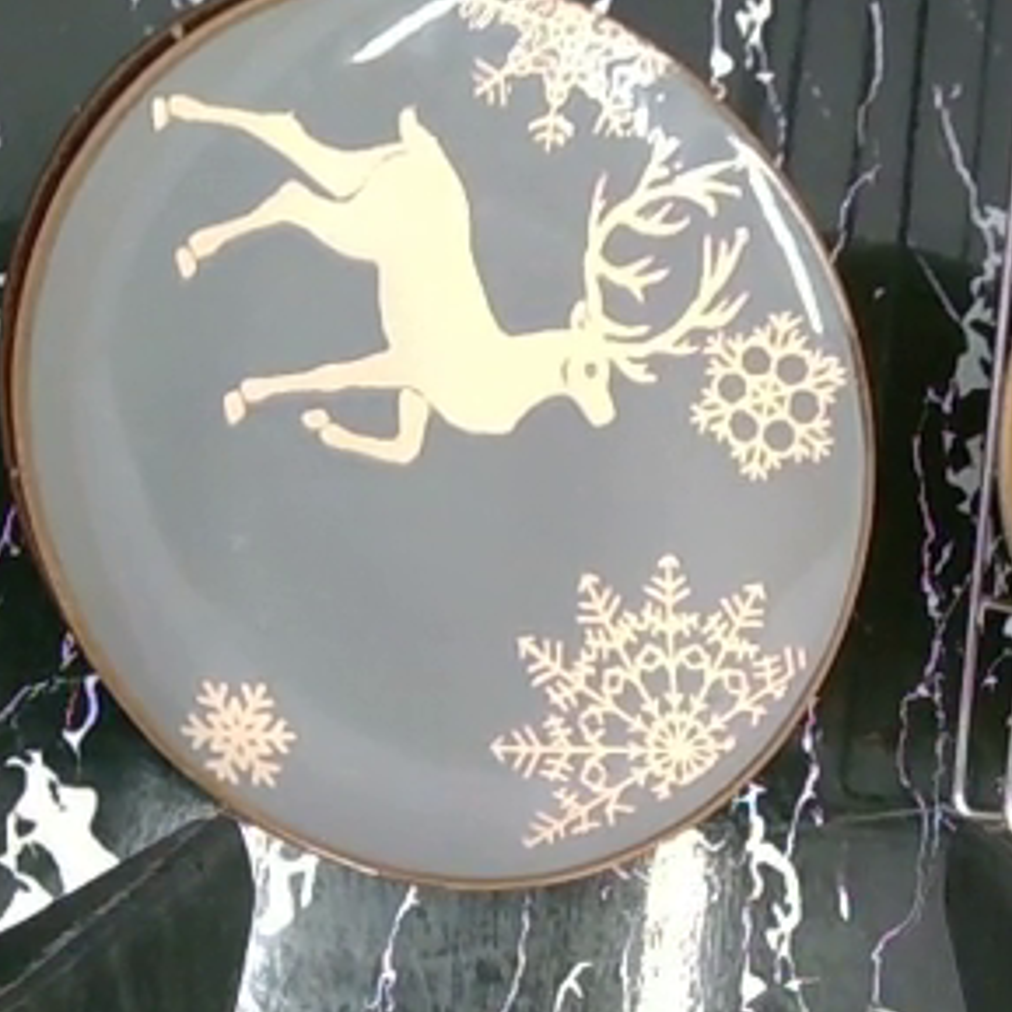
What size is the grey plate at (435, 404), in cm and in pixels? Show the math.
Real size ≈ 21.0 cm
Edge pixels: (228, 2), (648, 841)
Size in the image = √((648 - 228)² + (841 - 2)²) = 938 px
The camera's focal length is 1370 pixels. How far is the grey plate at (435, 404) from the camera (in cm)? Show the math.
Distance from the camera = focal length · real size / size in the image = 1370 · 21.0 / 938 = 30.7 cm
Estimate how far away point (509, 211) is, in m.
0.333
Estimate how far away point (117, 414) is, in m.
0.283
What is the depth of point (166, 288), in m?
0.291
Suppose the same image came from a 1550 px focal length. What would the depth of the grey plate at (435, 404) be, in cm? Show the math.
Distance from the camera = focal length · real size / size in the image = 1550 · 21.0 / 938 = 34.7 cm
